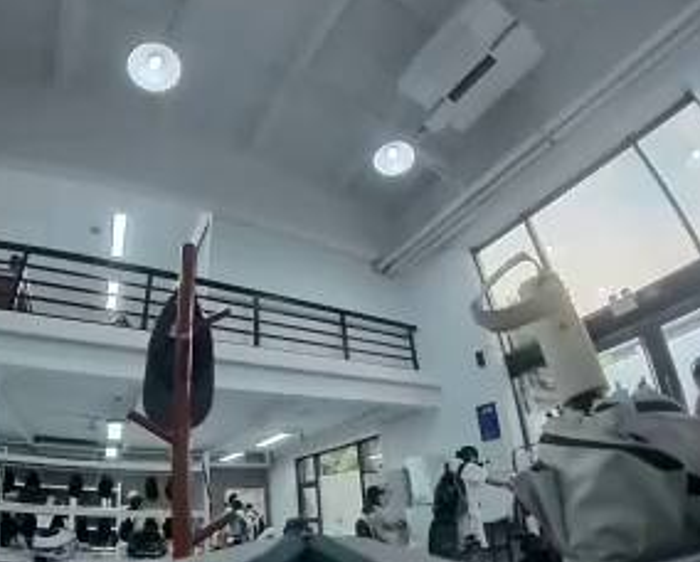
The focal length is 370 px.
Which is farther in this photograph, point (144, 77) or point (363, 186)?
point (363, 186)

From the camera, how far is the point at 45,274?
3126 mm

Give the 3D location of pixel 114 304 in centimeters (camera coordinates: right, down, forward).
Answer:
(-244.1, 16.5, 342.3)

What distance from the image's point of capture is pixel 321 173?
544.1cm

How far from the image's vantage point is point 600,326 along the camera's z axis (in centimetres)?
400.7

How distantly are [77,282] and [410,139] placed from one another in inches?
171.98

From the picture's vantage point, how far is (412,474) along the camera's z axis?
14.488 feet

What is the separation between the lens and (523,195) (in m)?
5.075

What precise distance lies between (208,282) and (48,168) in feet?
8.027

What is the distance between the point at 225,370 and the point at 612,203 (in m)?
4.937

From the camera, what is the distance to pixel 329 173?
5.466m

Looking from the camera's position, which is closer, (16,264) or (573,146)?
(16,264)

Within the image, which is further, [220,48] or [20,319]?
[220,48]

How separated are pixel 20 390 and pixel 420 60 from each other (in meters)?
5.445

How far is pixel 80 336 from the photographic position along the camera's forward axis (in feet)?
9.091

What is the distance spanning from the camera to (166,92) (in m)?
4.099

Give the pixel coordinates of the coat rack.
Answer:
[186,403]

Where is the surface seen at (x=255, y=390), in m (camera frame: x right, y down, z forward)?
(-0.971, 1.121, 3.621)
